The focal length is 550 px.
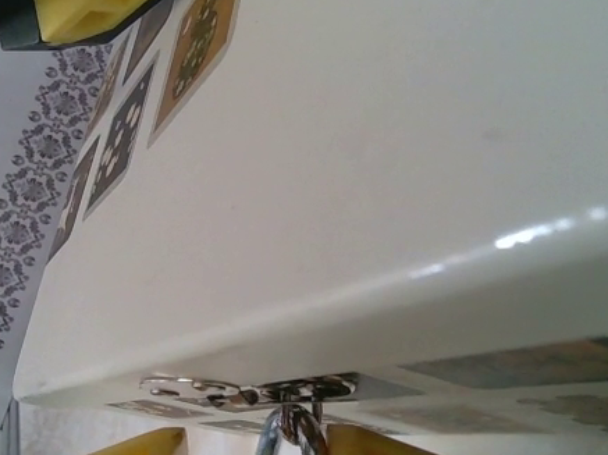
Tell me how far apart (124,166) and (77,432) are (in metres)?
0.335

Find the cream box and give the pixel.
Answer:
[388,157]

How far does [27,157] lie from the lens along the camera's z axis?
0.671 metres

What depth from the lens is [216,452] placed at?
0.211 meters

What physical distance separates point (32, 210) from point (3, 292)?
11.5 centimetres

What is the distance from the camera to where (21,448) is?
21.13 inches

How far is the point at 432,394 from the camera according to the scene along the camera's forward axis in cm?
8.0

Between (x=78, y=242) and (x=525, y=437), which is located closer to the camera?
(x=525, y=437)

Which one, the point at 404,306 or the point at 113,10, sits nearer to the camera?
the point at 404,306

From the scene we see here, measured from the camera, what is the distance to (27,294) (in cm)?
69.0

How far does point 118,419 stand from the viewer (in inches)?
12.55

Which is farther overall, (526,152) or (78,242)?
(78,242)

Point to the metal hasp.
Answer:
(249, 391)

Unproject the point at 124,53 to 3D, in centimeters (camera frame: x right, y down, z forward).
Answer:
(-6.1, -5.9, 18.2)

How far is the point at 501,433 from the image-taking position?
0.379ft

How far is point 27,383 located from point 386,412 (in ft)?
0.302

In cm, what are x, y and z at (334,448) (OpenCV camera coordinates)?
(0.4, 3.3, 8.1)

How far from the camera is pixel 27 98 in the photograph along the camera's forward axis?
0.663 meters

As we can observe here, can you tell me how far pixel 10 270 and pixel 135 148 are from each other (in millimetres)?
662
